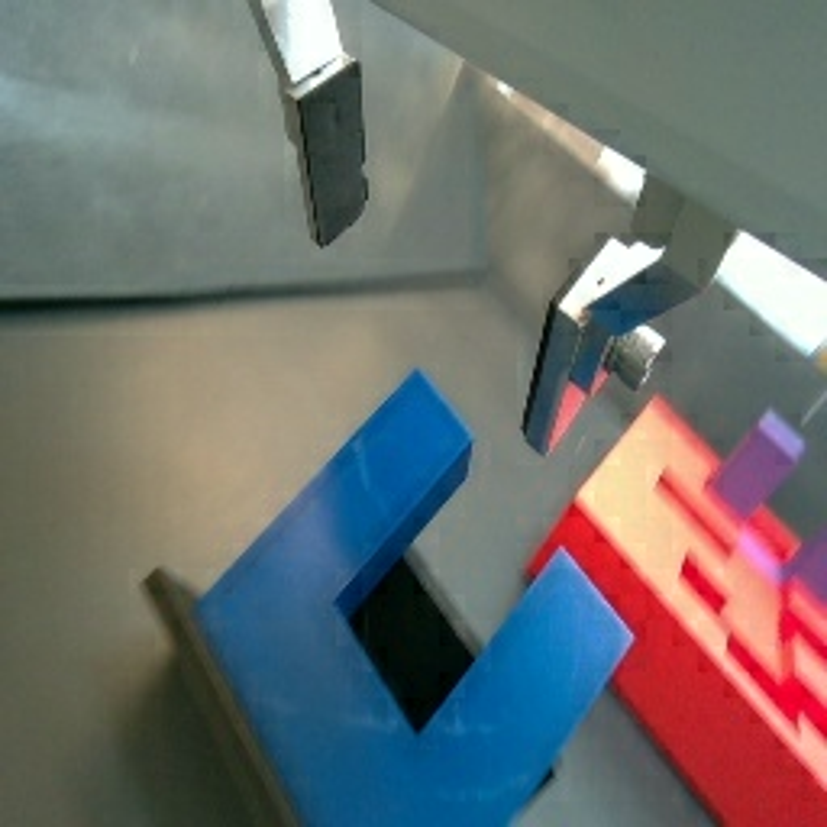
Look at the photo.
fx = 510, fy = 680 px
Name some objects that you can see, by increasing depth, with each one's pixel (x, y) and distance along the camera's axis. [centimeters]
- blue U-shaped block: [340, 747], 14.6 cm
- red puzzle board: [725, 667], 25.1 cm
- purple block: [809, 563], 35.8 cm
- purple block: [770, 450], 36.3 cm

